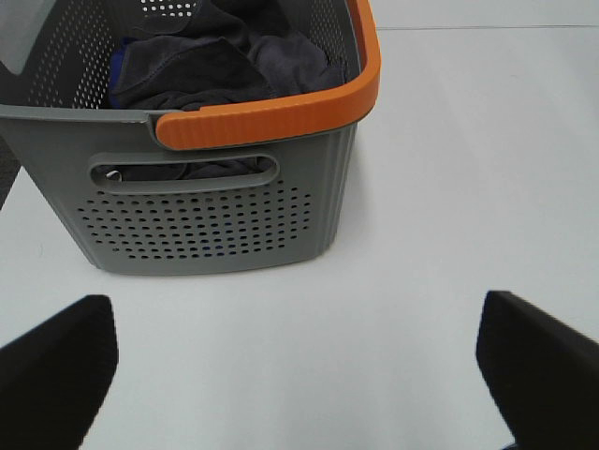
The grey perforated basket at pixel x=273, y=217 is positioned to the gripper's left.
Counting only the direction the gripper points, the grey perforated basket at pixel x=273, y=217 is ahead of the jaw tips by 22.5 cm.
